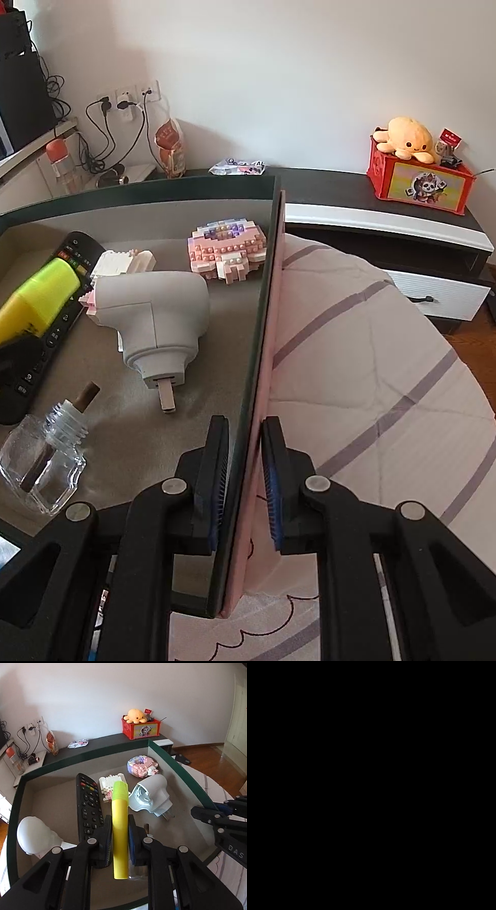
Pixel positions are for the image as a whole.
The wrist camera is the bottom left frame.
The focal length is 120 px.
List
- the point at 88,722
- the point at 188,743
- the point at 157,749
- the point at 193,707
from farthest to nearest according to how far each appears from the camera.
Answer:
1. the point at 188,743
2. the point at 193,707
3. the point at 88,722
4. the point at 157,749

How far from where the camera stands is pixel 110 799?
17.6cm

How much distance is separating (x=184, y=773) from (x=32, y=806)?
28.2 cm

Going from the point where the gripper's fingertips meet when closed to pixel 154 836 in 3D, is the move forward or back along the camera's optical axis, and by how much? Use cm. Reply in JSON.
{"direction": "forward", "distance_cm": 1.9}

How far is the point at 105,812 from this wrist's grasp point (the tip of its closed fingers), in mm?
51

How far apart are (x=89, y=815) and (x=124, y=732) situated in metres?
1.120

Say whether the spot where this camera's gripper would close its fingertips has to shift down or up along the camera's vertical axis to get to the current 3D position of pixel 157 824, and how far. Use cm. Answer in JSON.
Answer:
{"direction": "down", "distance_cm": 1.9}

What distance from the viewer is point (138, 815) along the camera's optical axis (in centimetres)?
17.3

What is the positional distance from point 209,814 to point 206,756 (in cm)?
207.9

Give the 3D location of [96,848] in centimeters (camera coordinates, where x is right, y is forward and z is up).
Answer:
(-1.7, 6.8, -4.1)

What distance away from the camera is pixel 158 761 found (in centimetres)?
22.3

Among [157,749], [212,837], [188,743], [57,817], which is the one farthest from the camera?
[188,743]

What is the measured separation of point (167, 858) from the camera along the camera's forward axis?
0.200ft

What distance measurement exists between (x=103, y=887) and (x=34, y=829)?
0.106 m

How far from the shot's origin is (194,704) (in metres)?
1.115

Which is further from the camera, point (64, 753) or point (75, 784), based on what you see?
point (64, 753)

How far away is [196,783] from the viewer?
0.144 meters

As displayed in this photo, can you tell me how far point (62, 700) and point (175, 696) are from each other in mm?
1232

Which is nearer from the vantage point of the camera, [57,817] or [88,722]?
[57,817]

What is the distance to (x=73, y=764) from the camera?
0.207 m

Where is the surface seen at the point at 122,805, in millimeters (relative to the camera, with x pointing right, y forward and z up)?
(-1, 103, -16)

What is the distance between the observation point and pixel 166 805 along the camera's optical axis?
15.1cm

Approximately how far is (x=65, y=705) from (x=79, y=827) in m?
1.068

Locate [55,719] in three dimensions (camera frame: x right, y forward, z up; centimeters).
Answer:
(-59.8, 78.5, 60.6)

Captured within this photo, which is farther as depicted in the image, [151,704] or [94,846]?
[151,704]

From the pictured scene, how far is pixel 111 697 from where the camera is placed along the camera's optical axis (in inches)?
33.30

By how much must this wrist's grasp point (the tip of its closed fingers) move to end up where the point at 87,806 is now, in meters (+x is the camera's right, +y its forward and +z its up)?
(-0.044, 0.024, 0.010)
